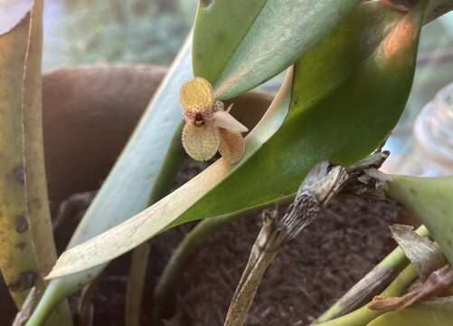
Operator: What's the depth of the plant stem at (x=370, y=282) in this frame? Tell me briefly.
Robot: It's roughly 16.0 centimeters from the lens.
Operator: For this image, determine the depth of the yellow flower petal at (x=197, y=100). Tell me briefly.
Robot: The depth is 13.7 centimeters.
Operator: Give me the depth of the orchid flower. Tell me briefly.
Robot: Approximately 14.0 centimeters.
Operator: What depth does the camera see the spot at pixel (x=146, y=83) at? Tell me briefly.
Robot: Somewhere near 23.9 centimeters.
